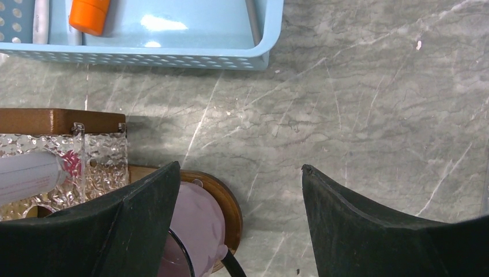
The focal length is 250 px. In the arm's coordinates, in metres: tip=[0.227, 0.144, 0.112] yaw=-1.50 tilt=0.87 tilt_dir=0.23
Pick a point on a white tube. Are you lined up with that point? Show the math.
White tube: pixel (43, 14)
Going straight down, the gripper lands at: (263, 154)
Error right in the image: about -0.242 m
Error up in the image: about 0.152 m
Image right, in the arm's axes = (cos(yaw), sin(yaw)) = (cos(-1.50), sin(-1.50)) = (0.071, -0.997)
Image up, in the arm's axes = (-sin(yaw), cos(yaw)) = (0.997, 0.071)
Move = error right * image right + error up * image up = -0.242 * (0.071, -0.997) + 0.152 * (0.997, 0.071) = (0.134, 0.252) m
Goal = tip + move = (0.227, 0.144) + (0.134, 0.252) = (0.361, 0.396) m
Distance to move = sqrt(0.134^2 + 0.252^2) = 0.285 m
Lined up (within 0.02 m)? 0.285 >= 0.02, so no
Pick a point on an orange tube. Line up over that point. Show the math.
Orange tube: pixel (92, 23)
Going straight down, the gripper lands at: (263, 154)
Error right in the image: about -0.166 m
Error up in the image: about 0.131 m
Image right, in the arm's axes = (cos(yaw), sin(yaw)) = (cos(-1.50), sin(-1.50)) = (0.071, -0.997)
Image up, in the arm's axes = (-sin(yaw), cos(yaw)) = (0.997, 0.071)
Move = error right * image right + error up * image up = -0.166 * (0.071, -0.997) + 0.131 * (0.997, 0.071) = (0.119, 0.175) m
Goal = tip + move = (0.227, 0.144) + (0.119, 0.175) = (0.346, 0.319) m
Distance to move = sqrt(0.119^2 + 0.175^2) = 0.212 m
Lined up before moving (within 0.02 m)? 0.212 >= 0.02, so no
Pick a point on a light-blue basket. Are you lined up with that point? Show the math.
Light-blue basket: pixel (170, 33)
Going straight down, the gripper lands at: (263, 154)
Error right in the image: about -0.095 m
Error up in the image: about 0.125 m
Image right, in the arm's axes = (cos(yaw), sin(yaw)) = (cos(-1.50), sin(-1.50)) = (0.071, -0.997)
Image up, in the arm's axes = (-sin(yaw), cos(yaw)) = (0.997, 0.071)
Move = error right * image right + error up * image up = -0.095 * (0.071, -0.997) + 0.125 * (0.997, 0.071) = (0.118, 0.104) m
Goal = tip + move = (0.227, 0.144) + (0.118, 0.104) = (0.345, 0.248) m
Distance to move = sqrt(0.118^2 + 0.104^2) = 0.157 m
Lined up (within 0.02 m)? 0.157 >= 0.02, so no
